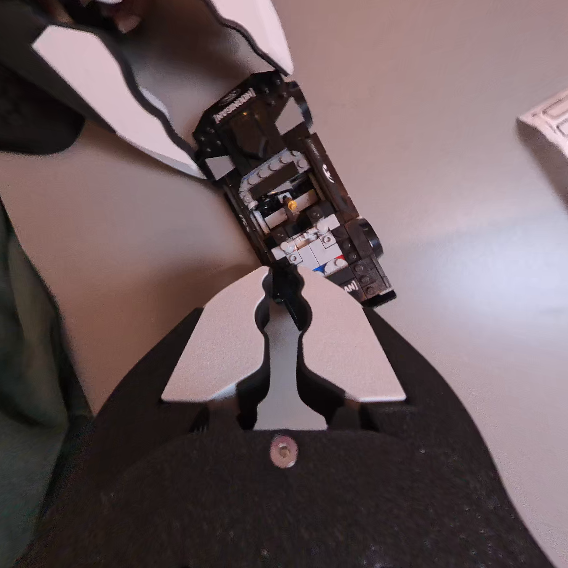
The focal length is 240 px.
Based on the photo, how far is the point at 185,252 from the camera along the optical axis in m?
0.196

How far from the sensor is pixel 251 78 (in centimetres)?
14.2

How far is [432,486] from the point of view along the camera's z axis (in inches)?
1.76

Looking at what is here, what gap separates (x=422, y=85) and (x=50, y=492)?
1.538 feet

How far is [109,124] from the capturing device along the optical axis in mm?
135

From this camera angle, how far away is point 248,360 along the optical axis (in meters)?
0.074

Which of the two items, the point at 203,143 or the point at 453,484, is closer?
the point at 453,484

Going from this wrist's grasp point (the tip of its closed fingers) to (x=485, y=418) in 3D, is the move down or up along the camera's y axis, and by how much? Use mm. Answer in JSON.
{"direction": "down", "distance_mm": 106}

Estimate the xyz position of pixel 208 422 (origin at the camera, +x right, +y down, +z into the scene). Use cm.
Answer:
(-2.0, 3.6, 6.2)

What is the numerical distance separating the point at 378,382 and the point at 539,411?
0.621 feet

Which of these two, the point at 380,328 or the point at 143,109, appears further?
the point at 143,109

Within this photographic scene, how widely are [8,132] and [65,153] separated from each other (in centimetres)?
3.8

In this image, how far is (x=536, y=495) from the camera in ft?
0.569

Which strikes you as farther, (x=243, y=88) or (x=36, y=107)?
(x=36, y=107)

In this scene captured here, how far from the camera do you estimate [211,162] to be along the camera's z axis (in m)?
0.153

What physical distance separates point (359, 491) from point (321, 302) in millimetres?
62

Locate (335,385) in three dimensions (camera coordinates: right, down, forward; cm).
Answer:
(1.4, 2.8, 6.7)

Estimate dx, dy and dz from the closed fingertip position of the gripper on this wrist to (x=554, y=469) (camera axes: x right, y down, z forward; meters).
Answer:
(0.192, 0.140, 0.024)

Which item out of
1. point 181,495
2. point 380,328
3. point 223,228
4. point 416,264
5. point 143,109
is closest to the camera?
point 181,495

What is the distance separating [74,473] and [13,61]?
0.178 meters

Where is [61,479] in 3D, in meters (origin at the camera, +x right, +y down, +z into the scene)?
(-0.232, 0.205, 0.249)

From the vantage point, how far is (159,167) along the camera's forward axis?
7.46 inches

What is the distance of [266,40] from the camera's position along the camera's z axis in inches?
4.81

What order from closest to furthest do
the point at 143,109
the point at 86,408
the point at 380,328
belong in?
the point at 380,328 → the point at 143,109 → the point at 86,408

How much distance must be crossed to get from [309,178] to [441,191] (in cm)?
8.8

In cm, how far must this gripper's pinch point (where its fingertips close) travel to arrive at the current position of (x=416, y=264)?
9.6

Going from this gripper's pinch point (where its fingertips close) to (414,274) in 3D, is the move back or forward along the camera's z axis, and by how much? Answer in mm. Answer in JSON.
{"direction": "forward", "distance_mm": 23}
